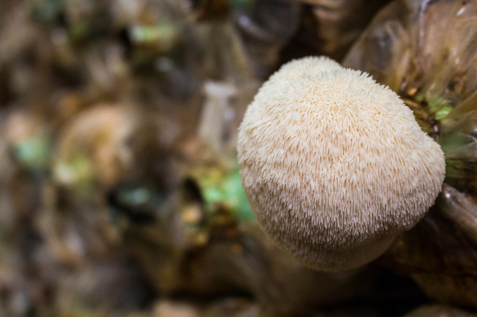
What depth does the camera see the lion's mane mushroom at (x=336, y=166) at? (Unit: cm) 22.7 centimetres
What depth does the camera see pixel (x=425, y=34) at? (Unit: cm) 28.1 centimetres
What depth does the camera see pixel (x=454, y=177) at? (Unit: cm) 26.0 centimetres
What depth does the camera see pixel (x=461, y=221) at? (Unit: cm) 26.3 centimetres
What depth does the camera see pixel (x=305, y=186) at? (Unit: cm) 23.0 centimetres
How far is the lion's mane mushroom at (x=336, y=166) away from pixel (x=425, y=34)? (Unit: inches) 4.3 inches
